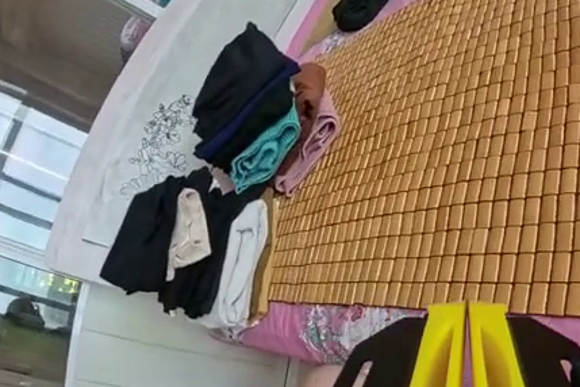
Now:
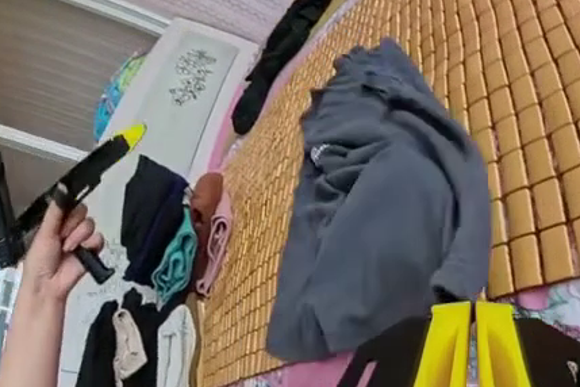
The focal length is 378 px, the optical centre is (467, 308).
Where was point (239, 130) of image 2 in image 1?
[344, 26]
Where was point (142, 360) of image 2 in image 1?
[205, 252]
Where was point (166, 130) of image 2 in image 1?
[251, 2]
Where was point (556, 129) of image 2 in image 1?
out of view
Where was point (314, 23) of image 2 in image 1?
out of view
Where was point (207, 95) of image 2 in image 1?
out of view
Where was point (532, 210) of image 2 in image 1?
out of view
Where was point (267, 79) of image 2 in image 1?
out of view
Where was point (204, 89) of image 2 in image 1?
out of view
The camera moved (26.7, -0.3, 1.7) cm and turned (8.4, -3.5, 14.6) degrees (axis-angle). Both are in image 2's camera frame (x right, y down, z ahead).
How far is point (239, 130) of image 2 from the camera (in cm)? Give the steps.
Same point in image 1: (344, 26)
Lens distortion: too large to triangulate
Depth: about 107.3 cm
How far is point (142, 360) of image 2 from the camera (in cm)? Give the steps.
Same point in image 1: (205, 252)
Lens distortion: too large to triangulate
Depth: about 71.0 cm
